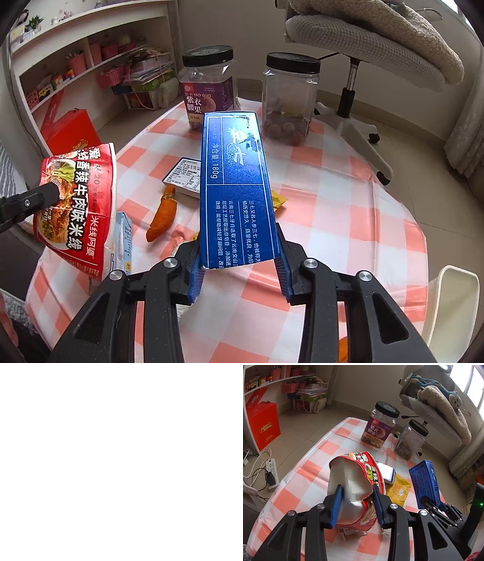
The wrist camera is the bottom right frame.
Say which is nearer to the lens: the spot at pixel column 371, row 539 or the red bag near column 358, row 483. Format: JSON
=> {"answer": "red bag near column 358, row 483"}
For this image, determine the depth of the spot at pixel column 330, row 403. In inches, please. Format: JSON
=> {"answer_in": 41.7}
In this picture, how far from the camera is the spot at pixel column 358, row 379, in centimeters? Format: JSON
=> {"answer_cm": 87.3}
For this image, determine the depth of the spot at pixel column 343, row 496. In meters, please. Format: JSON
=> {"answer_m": 0.109}
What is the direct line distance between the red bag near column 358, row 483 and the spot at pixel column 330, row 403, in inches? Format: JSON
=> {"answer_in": 50.6}
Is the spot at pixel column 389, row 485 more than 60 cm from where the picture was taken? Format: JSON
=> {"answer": false}
